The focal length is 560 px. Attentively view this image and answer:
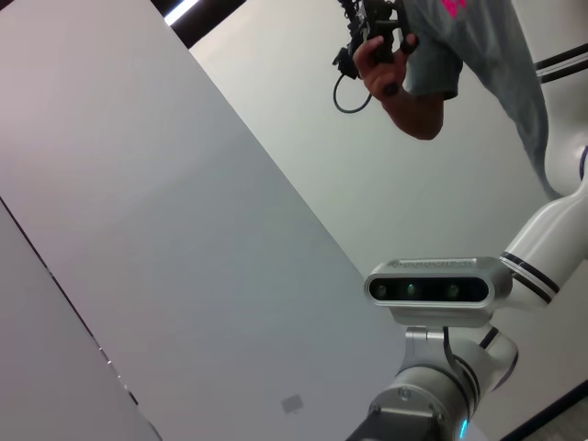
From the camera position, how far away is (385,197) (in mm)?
2651

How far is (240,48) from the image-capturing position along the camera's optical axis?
297.4 centimetres

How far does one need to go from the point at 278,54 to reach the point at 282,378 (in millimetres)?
2319

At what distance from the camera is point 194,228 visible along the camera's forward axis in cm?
91.2

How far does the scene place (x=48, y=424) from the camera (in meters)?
0.71

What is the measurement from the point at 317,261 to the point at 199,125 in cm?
29.7

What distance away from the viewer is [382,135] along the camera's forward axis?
270.0 centimetres

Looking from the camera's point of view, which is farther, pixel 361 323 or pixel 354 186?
pixel 354 186

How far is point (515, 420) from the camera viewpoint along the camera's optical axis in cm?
249.5

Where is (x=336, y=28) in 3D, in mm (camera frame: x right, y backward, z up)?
(249, -2851, 986)

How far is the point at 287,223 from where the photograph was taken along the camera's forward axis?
89.7 centimetres

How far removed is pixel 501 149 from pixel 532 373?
3.328 feet

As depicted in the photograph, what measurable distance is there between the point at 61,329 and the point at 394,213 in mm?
1968

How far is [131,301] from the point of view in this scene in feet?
2.99

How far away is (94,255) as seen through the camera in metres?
0.93

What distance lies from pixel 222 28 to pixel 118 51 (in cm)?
219.3

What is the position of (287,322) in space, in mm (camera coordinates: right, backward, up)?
(-1, -883, -158)

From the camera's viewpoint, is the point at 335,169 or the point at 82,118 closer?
the point at 82,118

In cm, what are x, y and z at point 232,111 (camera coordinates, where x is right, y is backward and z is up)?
(-9.0, -92.0, 18.4)

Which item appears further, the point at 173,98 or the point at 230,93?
the point at 230,93

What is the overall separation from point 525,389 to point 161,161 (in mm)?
2190
